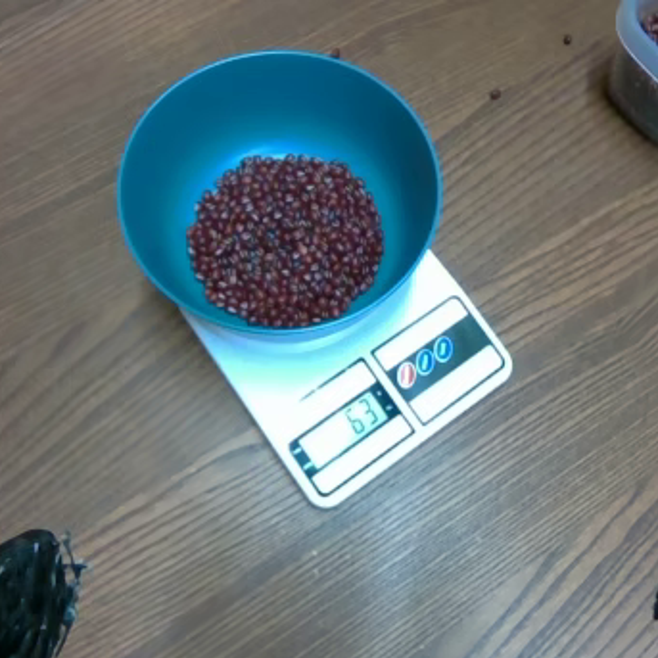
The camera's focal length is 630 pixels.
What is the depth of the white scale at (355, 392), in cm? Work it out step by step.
True span ~ 15.1 cm
Edge pixels: (253, 416), (452, 279)
Span in pixels = sqrt((452 - 253)**2 + (416 - 279)**2) = 242 px
Depth = focal length * true span / span in pixels = 630 * 15.1 / 242 = 39.3 cm
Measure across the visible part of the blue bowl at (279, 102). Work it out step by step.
True span ~ 16.7 cm
Edge pixels: (117, 193), (440, 193)
Span in pixels = 440 - 117 = 323 px
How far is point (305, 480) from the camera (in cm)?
36.1
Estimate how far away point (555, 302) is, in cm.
42.4
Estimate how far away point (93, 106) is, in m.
0.450
